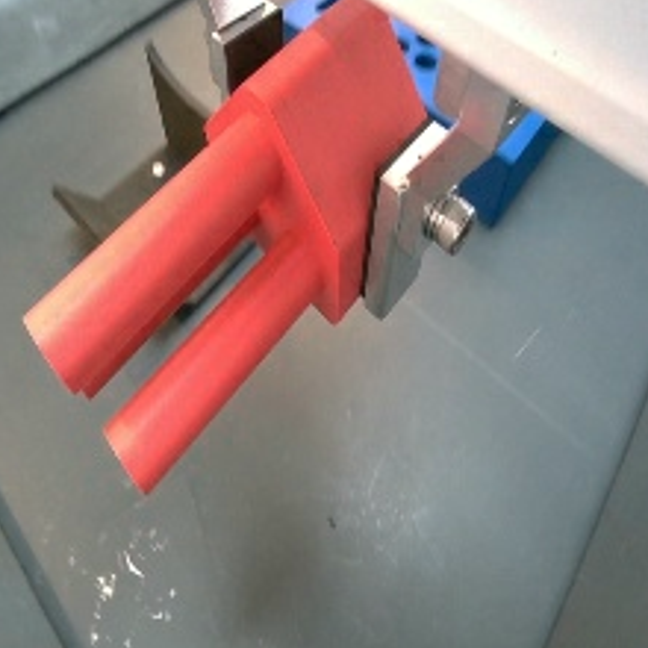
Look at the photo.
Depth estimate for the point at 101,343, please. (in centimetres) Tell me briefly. The point at 101,343 has a depth from the camera of 9.6 centimetres.
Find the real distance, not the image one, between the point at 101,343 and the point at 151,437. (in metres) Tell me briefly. Between the point at 101,343 and the point at 151,437, the distance is 0.022 metres.
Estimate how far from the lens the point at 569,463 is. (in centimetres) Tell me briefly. The point at 569,463 sits 27.6 centimetres from the camera.
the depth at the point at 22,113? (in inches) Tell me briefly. The point at 22,113 appears at a camera distance of 16.4 inches.
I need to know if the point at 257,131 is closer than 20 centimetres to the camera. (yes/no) Yes
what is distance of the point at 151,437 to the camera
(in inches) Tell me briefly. The point at 151,437 sits 4.2 inches from the camera.
